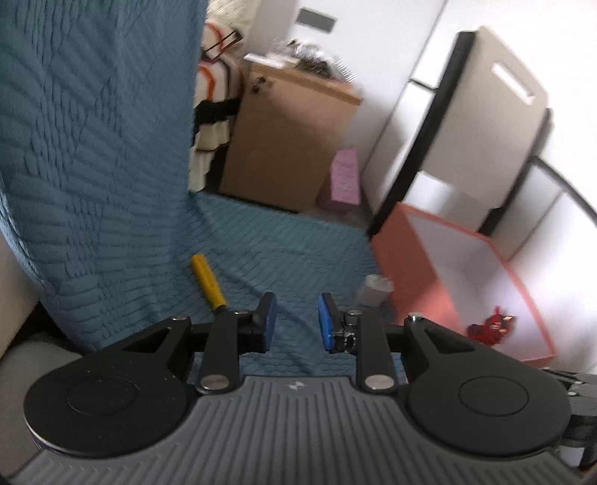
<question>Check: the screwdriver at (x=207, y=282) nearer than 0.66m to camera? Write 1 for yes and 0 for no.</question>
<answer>1</answer>
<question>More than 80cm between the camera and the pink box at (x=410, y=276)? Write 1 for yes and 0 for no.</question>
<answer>0</answer>
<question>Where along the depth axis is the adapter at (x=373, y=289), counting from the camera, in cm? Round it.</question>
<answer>Around 44cm</answer>
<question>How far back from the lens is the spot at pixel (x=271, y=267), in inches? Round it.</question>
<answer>Around 18in</answer>
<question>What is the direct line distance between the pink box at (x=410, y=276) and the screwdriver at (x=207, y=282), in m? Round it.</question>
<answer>Around 0.33m</answer>
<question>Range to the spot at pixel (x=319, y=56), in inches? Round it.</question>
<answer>Around 47in</answer>
